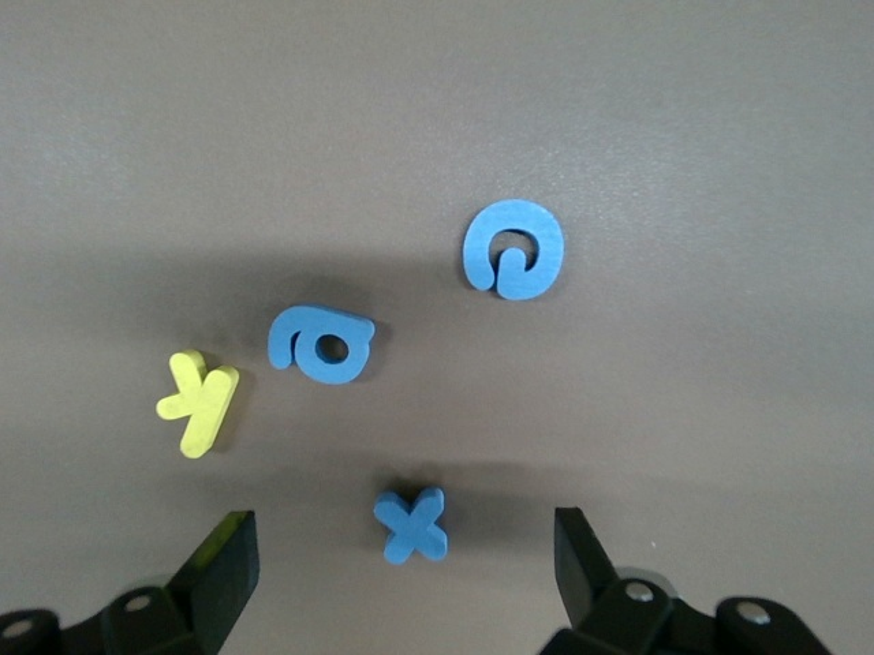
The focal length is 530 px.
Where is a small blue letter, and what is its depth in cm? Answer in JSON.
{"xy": [523, 217], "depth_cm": 16.5}
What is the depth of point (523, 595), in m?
0.19
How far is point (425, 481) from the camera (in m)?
0.19
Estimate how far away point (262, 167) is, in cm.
17.1
